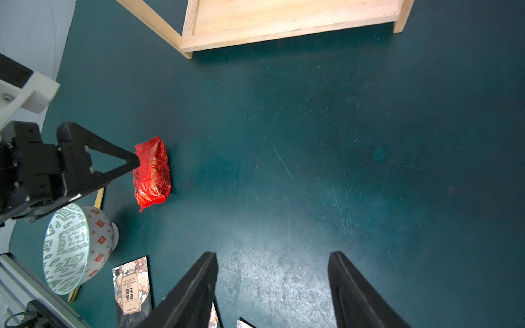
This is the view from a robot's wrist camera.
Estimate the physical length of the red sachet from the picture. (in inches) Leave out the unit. 4
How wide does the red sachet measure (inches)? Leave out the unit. 2
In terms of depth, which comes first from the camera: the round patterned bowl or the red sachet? red sachet
